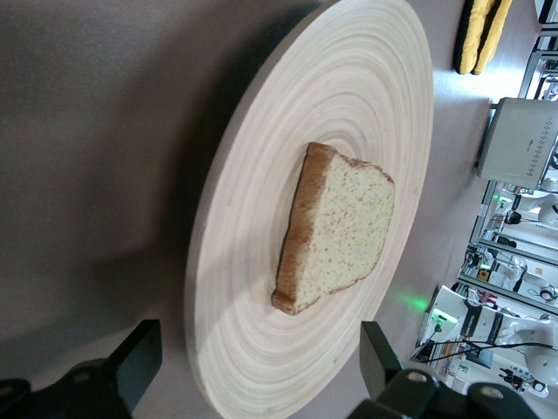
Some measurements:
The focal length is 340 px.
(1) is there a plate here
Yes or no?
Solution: Yes.
